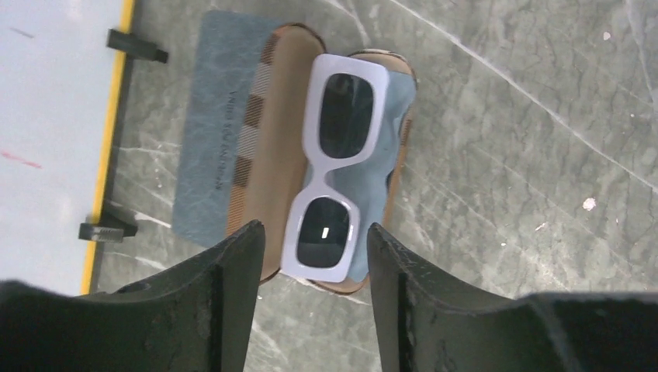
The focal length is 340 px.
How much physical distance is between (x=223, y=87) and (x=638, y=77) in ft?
0.811

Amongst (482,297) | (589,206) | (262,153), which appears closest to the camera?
(482,297)

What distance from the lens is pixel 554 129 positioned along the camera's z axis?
203 mm

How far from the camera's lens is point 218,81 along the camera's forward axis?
8.65 inches

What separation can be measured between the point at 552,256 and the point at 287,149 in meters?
0.180

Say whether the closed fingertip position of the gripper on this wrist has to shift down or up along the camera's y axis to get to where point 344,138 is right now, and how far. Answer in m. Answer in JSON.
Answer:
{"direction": "up", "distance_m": 0.048}

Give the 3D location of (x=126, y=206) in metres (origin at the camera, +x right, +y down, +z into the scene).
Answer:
(-0.179, 0.016, 0.295)

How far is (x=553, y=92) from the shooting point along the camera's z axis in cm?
20.1

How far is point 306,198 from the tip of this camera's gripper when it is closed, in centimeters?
6.6

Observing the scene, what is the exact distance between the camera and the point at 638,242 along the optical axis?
0.199m

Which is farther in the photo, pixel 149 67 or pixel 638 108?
pixel 149 67

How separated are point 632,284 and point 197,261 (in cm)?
24.9

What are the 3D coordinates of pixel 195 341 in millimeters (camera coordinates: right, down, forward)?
(-26, 30, 66)

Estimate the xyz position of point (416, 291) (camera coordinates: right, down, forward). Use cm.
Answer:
(1.9, 2.3, 7.4)

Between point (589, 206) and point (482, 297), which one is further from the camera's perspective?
point (589, 206)

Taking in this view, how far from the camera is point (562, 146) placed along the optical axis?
20.3 centimetres

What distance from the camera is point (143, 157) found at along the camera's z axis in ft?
0.934

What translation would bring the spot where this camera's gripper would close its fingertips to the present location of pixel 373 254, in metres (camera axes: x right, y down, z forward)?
(0.021, 0.004, -0.041)

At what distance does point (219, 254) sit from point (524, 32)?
0.215 m

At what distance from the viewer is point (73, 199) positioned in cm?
26.2

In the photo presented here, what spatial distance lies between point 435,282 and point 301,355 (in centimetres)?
22.2

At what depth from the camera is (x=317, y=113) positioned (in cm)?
20.2

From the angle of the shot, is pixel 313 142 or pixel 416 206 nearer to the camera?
pixel 313 142

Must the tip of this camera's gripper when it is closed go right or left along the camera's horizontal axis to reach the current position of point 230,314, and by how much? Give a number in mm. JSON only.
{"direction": "left", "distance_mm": 20}

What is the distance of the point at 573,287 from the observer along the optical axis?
0.687ft

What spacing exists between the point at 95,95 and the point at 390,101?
218 mm

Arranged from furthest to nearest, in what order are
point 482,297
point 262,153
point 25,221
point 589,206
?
point 25,221 → point 589,206 → point 262,153 → point 482,297
